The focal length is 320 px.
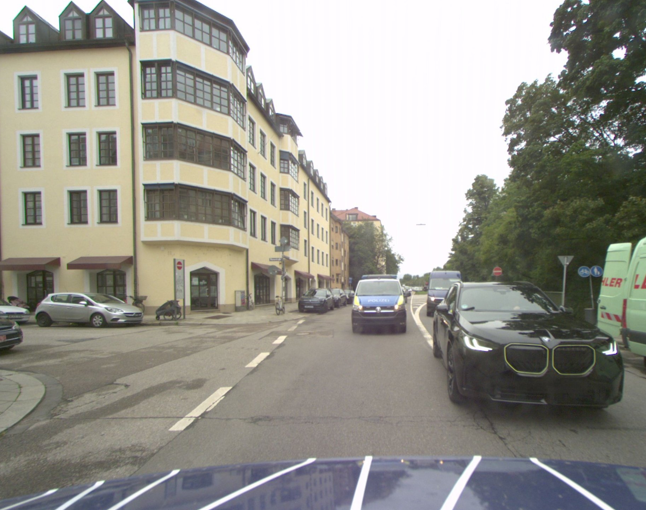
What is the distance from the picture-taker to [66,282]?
65.9 feet

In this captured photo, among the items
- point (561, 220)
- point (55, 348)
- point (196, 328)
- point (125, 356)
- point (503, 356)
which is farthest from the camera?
point (561, 220)

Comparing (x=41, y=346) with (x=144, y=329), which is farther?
(x=144, y=329)

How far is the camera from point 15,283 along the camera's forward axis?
68.1ft

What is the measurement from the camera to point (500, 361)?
3.27m

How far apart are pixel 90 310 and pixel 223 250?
7169 mm

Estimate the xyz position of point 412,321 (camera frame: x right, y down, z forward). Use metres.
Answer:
(4.39, 3.20, 14.76)

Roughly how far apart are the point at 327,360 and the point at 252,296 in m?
16.2

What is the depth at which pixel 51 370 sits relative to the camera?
7.65 m

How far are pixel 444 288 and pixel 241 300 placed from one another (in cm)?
1231

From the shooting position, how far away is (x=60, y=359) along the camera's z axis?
28.6ft

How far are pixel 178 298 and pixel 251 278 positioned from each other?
6869mm

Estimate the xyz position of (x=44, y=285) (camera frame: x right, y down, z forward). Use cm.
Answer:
(-1554, 191, 2086)

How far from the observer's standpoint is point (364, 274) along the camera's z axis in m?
66.4

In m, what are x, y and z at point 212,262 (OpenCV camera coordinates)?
(-6.09, 0.52, 19.57)

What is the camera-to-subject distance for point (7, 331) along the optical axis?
8796mm

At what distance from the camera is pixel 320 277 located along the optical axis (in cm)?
4287

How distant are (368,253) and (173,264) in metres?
53.1

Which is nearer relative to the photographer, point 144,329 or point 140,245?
point 144,329

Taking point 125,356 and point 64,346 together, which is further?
point 64,346

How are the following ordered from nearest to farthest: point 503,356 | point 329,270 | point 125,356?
point 503,356, point 125,356, point 329,270

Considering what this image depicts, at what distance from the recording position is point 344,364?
6.83 meters

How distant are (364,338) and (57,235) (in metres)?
19.1
